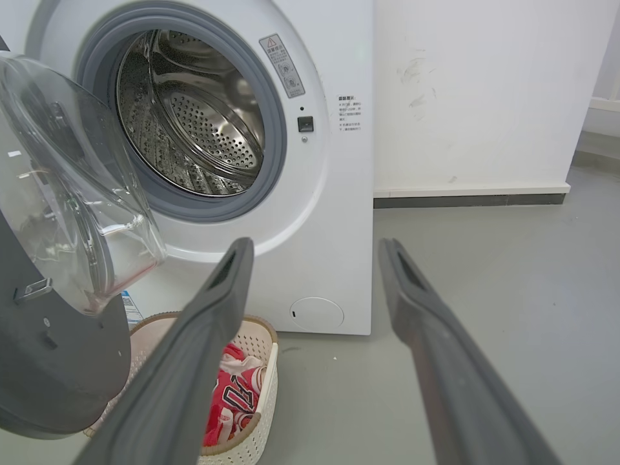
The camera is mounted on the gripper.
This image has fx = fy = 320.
point (507, 199) vs point (323, 333) closest: point (323, 333)
depth at point (370, 197): 50 cm
camera-nearest of point (43, 33) and point (438, 138): point (43, 33)
closer one (point (179, 92), point (383, 192)): point (179, 92)
